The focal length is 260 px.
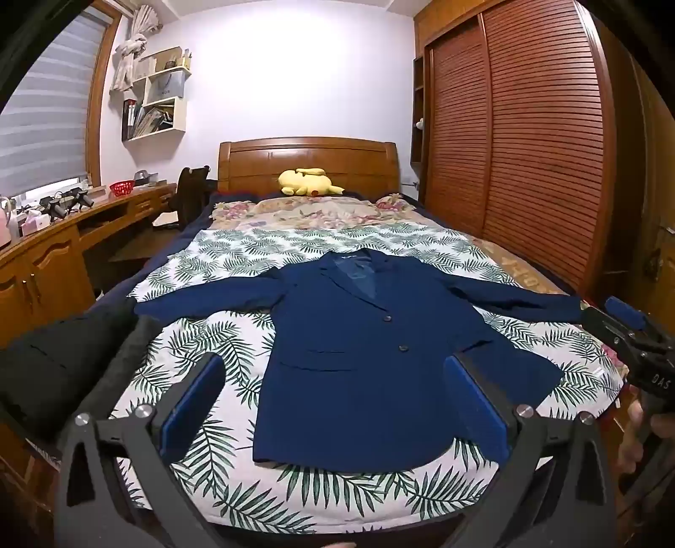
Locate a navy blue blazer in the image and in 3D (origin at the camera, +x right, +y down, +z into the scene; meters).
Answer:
(363,363), at (0.045, 0.137, 0.414)

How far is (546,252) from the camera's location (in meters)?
0.776

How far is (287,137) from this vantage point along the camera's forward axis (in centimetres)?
183.3

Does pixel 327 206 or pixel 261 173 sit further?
pixel 261 173

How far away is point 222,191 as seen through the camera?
5.830 ft

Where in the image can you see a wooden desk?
[63,245]

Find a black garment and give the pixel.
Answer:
(63, 363)

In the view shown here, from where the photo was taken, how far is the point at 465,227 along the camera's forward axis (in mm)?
1332

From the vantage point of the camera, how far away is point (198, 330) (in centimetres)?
48.0

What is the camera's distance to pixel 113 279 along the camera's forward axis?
1.053 meters

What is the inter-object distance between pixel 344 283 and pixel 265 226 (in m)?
0.720

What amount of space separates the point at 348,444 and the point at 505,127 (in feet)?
4.358

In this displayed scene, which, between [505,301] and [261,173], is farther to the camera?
[261,173]

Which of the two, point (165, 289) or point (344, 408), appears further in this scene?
point (165, 289)

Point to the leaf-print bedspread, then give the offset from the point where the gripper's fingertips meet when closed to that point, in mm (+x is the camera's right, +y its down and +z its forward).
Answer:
(211, 337), offset (-242, 77, 326)

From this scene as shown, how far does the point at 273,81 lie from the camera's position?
5.268 ft

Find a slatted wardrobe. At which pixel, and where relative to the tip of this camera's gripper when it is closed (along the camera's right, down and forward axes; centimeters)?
(527,148), offset (80.7, -59.2, 63.5)

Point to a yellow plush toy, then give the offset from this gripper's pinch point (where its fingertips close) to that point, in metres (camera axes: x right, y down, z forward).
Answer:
(308, 182), offset (-0.193, -0.720, 1.598)

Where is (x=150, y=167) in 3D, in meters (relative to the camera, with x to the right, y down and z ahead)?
(-1.624, -0.987, 1.684)

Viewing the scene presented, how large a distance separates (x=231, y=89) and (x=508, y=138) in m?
1.997

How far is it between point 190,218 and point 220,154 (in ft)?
2.532

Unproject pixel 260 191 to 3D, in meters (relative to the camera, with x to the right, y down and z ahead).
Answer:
(-0.572, -0.671, 1.828)

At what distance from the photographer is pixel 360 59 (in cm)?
161.2
